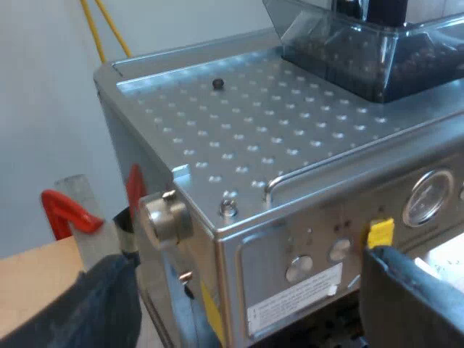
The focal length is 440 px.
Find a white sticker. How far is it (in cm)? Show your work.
Pixel: (293, 304)
Endpoints: (248, 324), (340, 277)
Size in the image = √((340 - 248)² + (324 - 277)²) = 103 px
Actual size ≈ 6.4 cm
Depth = focal length · actual size / size in the image = 440 · 6.4 / 103 = 27.3 cm
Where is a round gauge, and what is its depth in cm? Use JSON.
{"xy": [428, 197], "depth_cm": 27.6}
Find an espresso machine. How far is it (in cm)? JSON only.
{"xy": [239, 130], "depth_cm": 29.3}
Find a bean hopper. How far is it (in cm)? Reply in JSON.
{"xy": [362, 51], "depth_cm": 31.1}
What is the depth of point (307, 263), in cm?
24.7
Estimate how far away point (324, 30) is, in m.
0.34
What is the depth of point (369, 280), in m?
0.11
